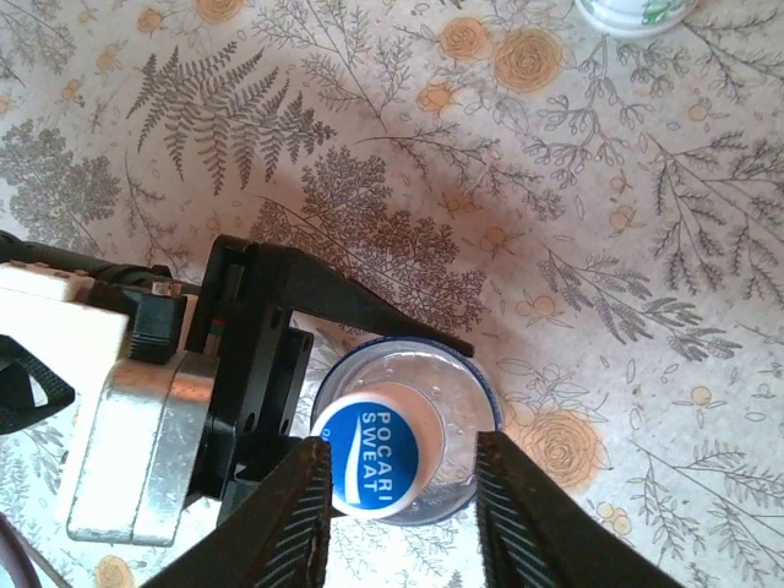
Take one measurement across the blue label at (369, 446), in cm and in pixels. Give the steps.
Actual size ~ 2.4 cm
Edge pixels: (359, 402), (384, 507)
Apparent size = sqrt((384 - 359)**2 + (507 - 402)**2) = 108 px
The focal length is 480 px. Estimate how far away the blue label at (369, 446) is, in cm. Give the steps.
Distance = focal length * actual size / apparent size = 480 * 2.4 / 108 = 10.7 cm
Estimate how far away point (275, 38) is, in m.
0.313
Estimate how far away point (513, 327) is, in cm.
26.3
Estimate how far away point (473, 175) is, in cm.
27.6
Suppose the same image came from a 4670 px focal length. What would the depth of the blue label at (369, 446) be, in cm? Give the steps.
Distance = focal length * actual size / apparent size = 4670 * 2.4 / 108 = 103.8 cm
